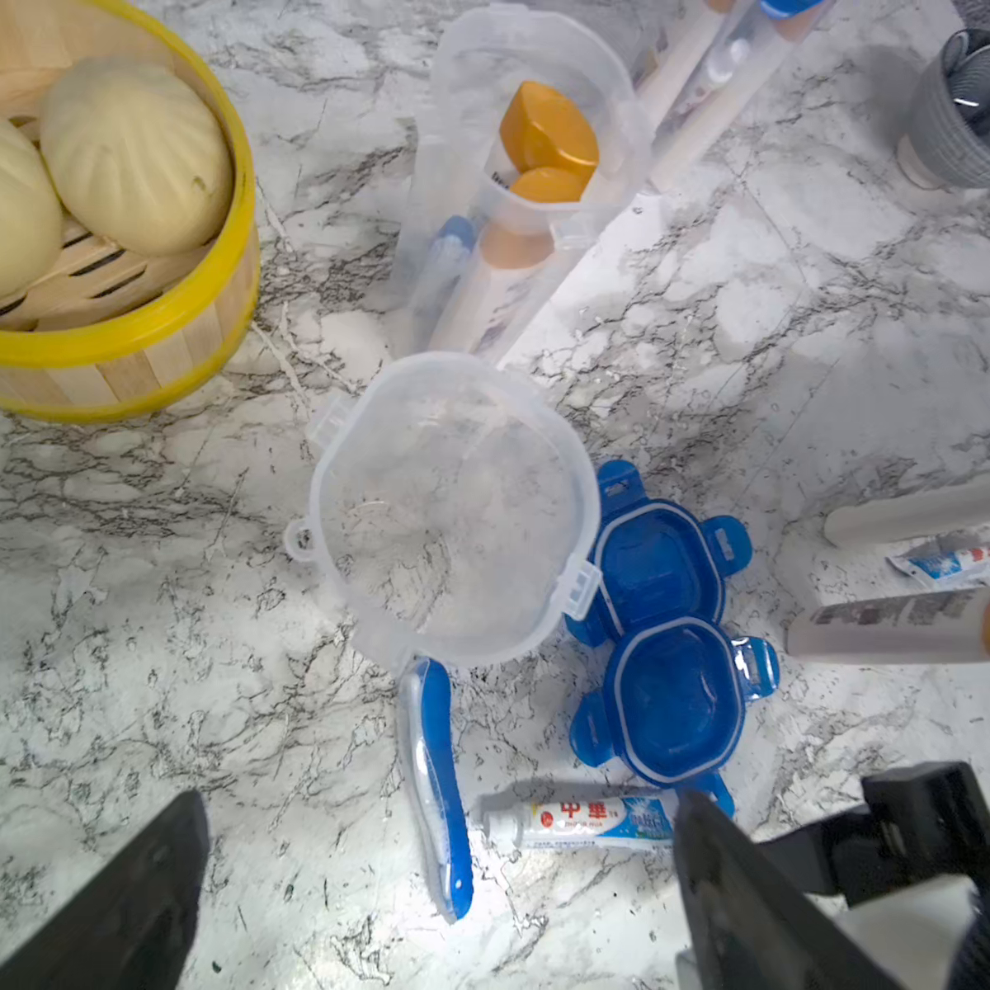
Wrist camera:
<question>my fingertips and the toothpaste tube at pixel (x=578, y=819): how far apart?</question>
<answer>My estimate: 211 mm.</answer>
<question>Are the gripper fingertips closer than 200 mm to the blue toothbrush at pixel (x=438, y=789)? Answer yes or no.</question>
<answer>yes</answer>
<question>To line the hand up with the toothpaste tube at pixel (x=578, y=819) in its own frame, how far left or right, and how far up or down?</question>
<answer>Move the gripper 73 mm right and 162 mm down.</answer>
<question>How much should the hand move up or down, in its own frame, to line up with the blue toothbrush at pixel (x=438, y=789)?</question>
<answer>The TCP, moving up or down in the tool frame to center on the blue toothbrush at pixel (x=438, y=789), needs to go 122 mm down.</answer>
